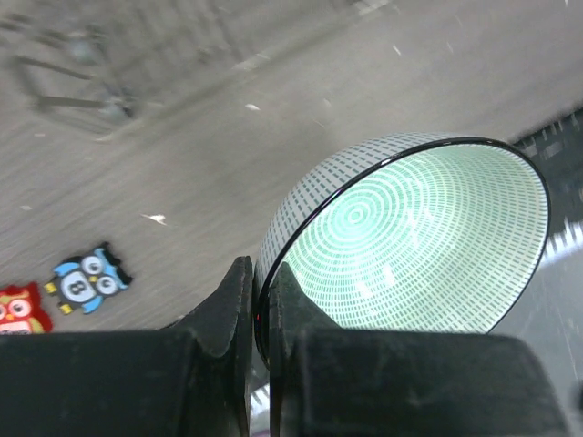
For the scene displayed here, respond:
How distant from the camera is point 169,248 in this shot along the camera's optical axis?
376 mm

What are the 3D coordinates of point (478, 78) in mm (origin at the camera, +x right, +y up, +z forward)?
(174, 131, 379)

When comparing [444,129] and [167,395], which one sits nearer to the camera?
[167,395]

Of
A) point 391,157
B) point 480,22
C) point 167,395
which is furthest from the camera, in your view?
point 480,22

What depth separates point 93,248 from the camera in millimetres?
366

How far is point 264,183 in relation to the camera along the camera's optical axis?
1.229 ft

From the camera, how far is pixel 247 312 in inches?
3.74

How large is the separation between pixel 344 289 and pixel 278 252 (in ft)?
0.230

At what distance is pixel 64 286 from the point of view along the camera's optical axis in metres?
0.352

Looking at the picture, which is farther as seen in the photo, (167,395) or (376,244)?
(376,244)

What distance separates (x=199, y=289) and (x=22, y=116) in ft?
0.742

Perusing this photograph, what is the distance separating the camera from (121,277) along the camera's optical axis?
1.189ft

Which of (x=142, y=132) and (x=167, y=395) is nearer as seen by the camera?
(x=167, y=395)

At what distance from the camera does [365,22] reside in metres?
0.354

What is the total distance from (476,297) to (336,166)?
0.295ft

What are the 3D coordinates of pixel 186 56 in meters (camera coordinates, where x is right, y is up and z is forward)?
(-0.093, 0.142, 0.341)

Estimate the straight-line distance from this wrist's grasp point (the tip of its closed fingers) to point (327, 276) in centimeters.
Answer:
3.3

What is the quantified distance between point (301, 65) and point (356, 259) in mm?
241

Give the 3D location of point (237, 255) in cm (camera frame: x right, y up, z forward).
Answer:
(-5.4, -3.6, 38.7)

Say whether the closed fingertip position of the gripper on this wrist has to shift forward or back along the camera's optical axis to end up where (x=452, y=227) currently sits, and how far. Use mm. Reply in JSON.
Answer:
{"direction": "forward", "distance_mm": 20}

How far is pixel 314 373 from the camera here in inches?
1.31

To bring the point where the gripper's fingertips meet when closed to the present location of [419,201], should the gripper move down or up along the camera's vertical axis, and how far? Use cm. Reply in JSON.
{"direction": "up", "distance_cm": 2.6}

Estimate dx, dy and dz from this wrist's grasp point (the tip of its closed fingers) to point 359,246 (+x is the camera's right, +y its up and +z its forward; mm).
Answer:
(41, 7, 23)

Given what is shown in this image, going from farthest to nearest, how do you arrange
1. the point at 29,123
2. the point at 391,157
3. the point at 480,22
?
the point at 480,22
the point at 29,123
the point at 391,157

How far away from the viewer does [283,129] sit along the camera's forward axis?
0.366 m

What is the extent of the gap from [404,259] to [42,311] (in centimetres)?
35.8

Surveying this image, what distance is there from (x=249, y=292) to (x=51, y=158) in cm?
32.3
